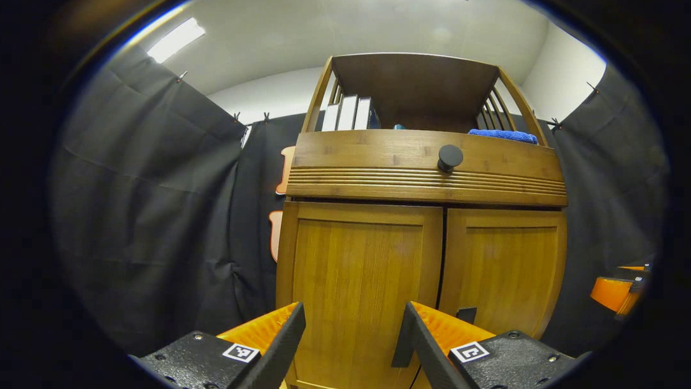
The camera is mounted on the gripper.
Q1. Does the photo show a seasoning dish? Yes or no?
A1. No

Q2. Calculate the distance from the spot at (412, 291) to the spot at (463, 186). I need it in centimetres.
A2. Around 21.0 cm

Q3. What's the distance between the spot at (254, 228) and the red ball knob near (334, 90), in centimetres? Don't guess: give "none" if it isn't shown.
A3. none

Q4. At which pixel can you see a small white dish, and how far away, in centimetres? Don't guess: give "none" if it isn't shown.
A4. none

Q5. Looking at this photo, what's the depth of the folded blue cloth, in centimetres? Don't guess: give "none" if it isn't shown.
A5. Around 32.9 cm

Q6. What's the range from the camera to the shoe cabinet near (421, 240), in centimetres? Don't guess: give "none" if it isn't shown.
A6. Around 30.0 cm

